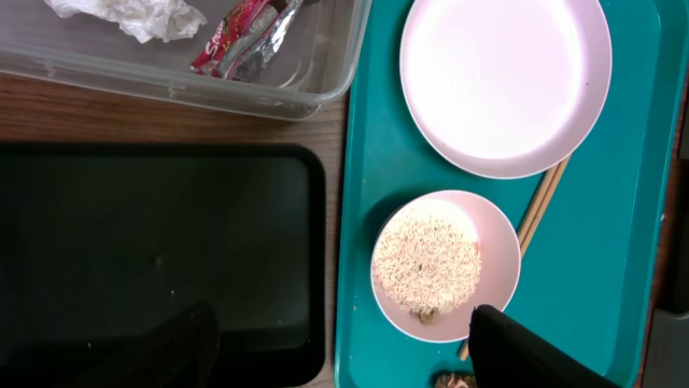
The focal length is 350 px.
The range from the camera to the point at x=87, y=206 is twenty-seven centimetres.
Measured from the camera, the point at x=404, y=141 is thirty centimetres away.
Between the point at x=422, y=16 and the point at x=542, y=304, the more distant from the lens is the point at x=542, y=304.
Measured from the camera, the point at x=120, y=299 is twenty-eight centimetres away.
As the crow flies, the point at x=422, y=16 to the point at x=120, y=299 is thirty-three centimetres.
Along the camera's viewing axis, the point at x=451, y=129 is thirty centimetres out.
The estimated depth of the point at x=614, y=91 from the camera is thirty-two centimetres.
